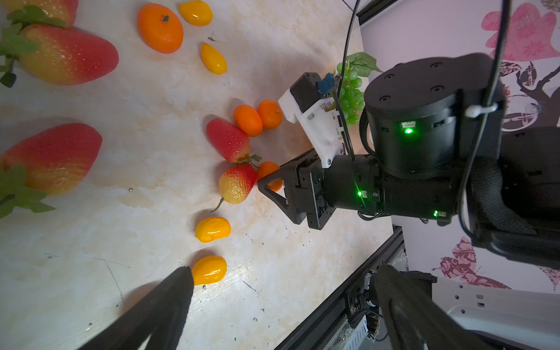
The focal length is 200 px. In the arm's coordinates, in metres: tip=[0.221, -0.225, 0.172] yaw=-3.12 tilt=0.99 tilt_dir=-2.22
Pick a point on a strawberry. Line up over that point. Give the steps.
Strawberry: at (238, 179)
Going straight down, the gripper lands at: (178, 247)
Offset right in the image: about 0.048 m
Offset up in the image: about 0.070 m
Image right, in the arm's axes = (cos(yaw), sin(yaw)) = (cos(-3.12), sin(-3.12)) = (-1.000, -0.022)
Image up, in the arm's axes = (-sin(yaw), cos(yaw)) = (0.022, -1.000)
Move = offset right * image right + offset up * image up = 0.048 * (-1.000, -0.022) + 0.070 * (0.022, -1.000) = (-0.046, -0.071) m
Target = tip + move = (0.221, -0.225) + (-0.046, -0.071) = (0.175, -0.296) m
Length of the move = sqrt((-0.046)^2 + (-0.071)^2) = 0.085 m
Lined up before the move (within 0.02 m)? 0.085 >= 0.02, so no
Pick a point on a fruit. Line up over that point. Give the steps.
Fruit: at (160, 27)
Going straight down, the gripper lands at: (178, 247)
Offset right in the image: about -0.051 m
Offset up in the image: about 0.202 m
Image right, in the arm's axes = (cos(yaw), sin(yaw)) = (cos(-3.12), sin(-3.12)) = (-1.000, -0.022)
Image up, in the arm's axes = (-sin(yaw), cos(yaw)) = (0.022, -1.000)
Move = offset right * image right + offset up * image up = -0.051 * (-1.000, -0.022) + 0.202 * (0.022, -1.000) = (0.055, -0.201) m
Target = tip + move = (0.221, -0.225) + (0.055, -0.201) = (0.276, -0.426) m
Length of the move = sqrt(0.055^2 + (-0.201)^2) = 0.208 m
Lined up before the move (within 0.02 m)? 0.208 >= 0.02, so no
